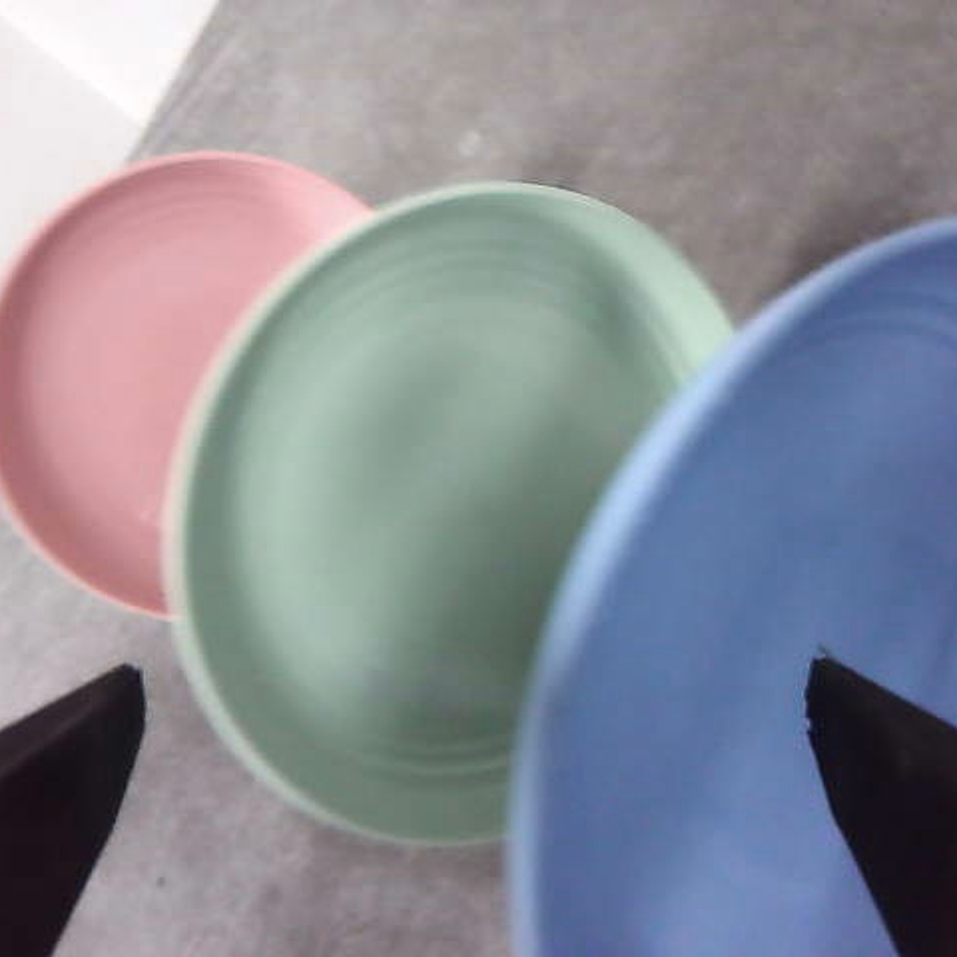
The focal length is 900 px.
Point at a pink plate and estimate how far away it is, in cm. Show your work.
Location: (102, 359)
Endpoints: (36, 545), (232, 154)
Apparent size = √((232 − 36)² + (545 − 154)²) = 437 px
Real size ≈ 17.7 cm
Distance from the camera = focal length × real size / apparent size = 900 × 17.7 / 437 = 36.5 cm
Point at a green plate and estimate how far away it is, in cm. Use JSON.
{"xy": [401, 501], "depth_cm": 27.5}
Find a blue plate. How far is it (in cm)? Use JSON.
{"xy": [818, 541], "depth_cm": 18.2}
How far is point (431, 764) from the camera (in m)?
0.280
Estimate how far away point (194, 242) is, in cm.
38.8
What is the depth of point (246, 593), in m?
0.247
